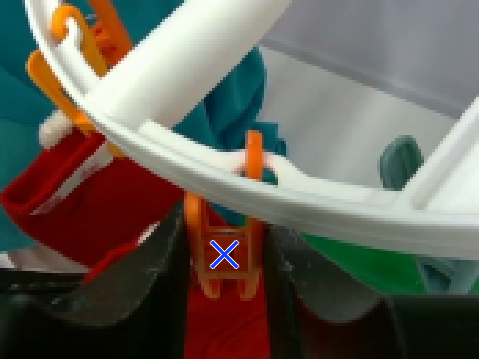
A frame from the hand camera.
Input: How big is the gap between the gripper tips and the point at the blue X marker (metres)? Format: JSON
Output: {"value_m": 0.021}
